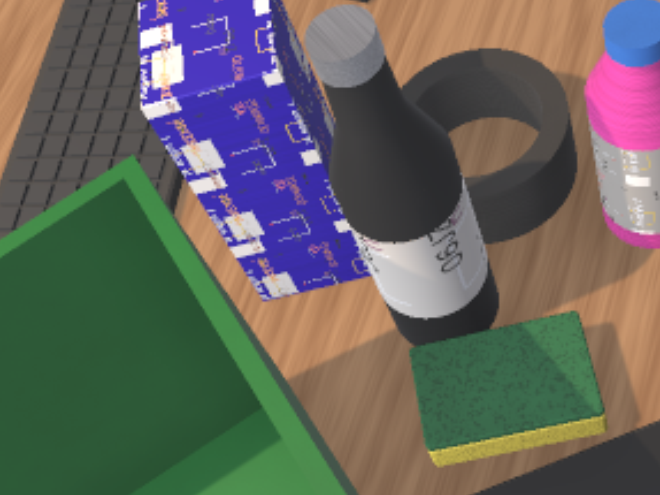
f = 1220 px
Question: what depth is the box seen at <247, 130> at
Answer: ~583 millimetres.

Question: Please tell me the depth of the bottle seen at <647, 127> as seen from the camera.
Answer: ~578 millimetres.

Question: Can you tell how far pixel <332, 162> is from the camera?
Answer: ~561 millimetres.

